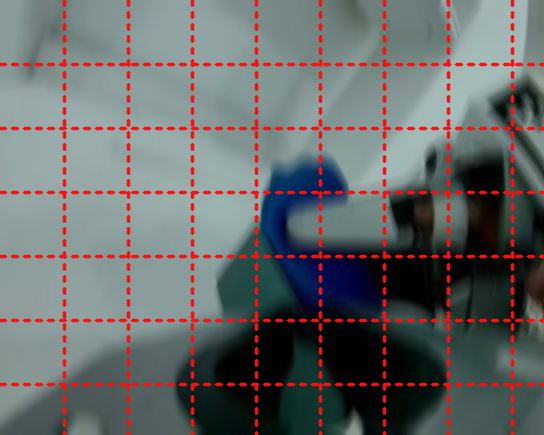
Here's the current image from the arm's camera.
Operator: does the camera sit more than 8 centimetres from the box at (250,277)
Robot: yes
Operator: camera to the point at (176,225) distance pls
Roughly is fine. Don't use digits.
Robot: twenty-two centimetres
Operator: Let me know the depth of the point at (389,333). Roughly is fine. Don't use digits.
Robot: six centimetres
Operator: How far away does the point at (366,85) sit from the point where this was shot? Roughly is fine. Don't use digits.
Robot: forty-one centimetres
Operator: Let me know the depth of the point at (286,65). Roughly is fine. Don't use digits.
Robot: forty-one centimetres
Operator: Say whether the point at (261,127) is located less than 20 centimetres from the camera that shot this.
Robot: no
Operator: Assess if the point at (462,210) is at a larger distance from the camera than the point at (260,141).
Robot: no
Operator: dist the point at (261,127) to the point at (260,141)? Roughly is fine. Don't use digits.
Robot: four centimetres
